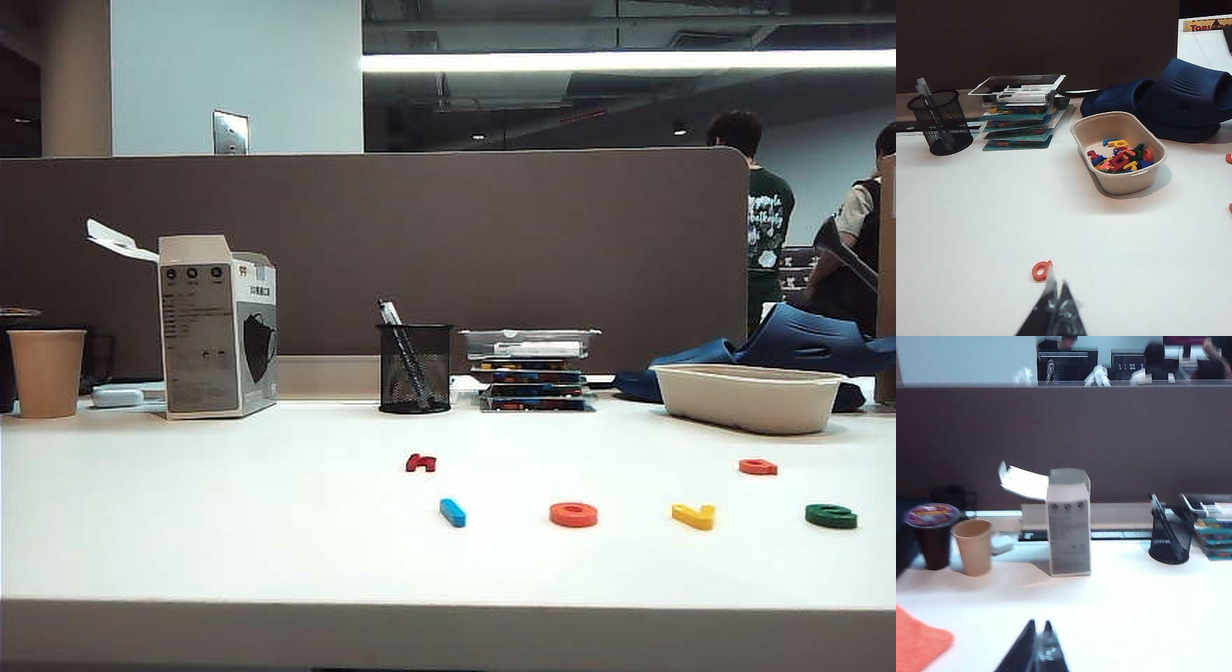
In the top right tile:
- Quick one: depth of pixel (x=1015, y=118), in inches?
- 24.3 inches.
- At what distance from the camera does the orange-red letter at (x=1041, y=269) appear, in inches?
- 14.4 inches.
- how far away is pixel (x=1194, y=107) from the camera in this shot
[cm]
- 48.5 centimeters.
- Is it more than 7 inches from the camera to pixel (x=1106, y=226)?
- Yes.
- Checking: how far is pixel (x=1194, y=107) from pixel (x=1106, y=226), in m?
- 0.240 meters.
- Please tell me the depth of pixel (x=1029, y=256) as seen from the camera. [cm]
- 38.4 centimeters.
